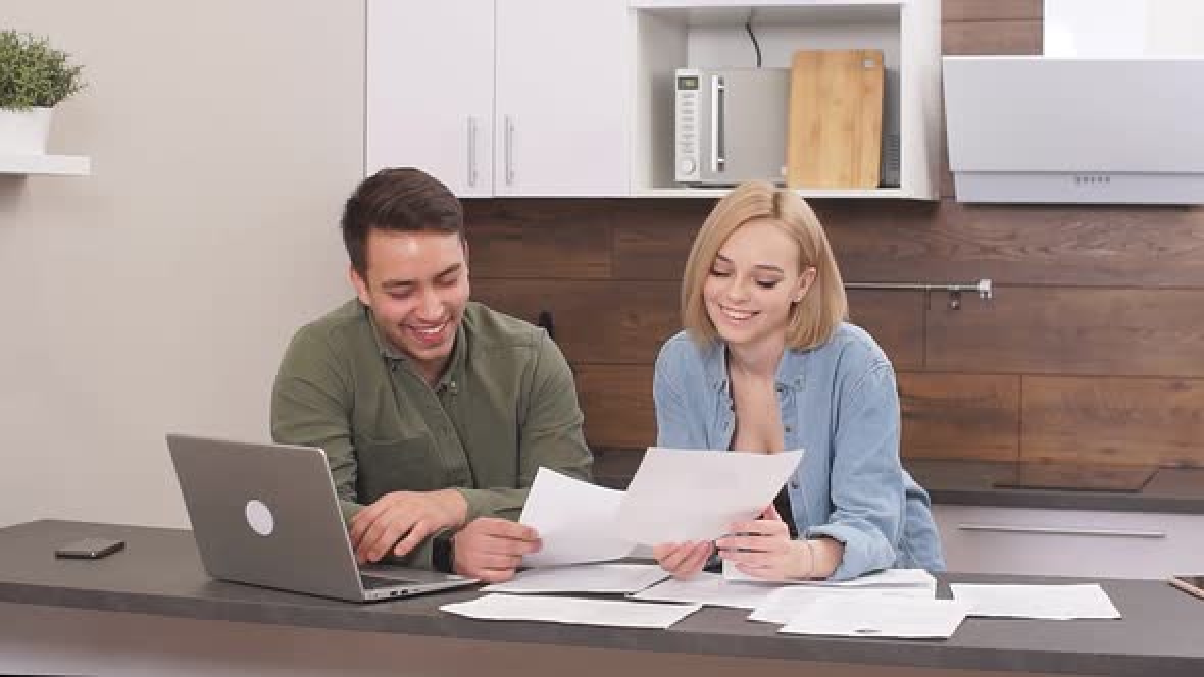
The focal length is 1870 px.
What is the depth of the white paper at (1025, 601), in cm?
246.7
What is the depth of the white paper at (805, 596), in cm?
251.0
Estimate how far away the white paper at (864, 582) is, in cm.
261.7
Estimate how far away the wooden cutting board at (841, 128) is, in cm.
417.6
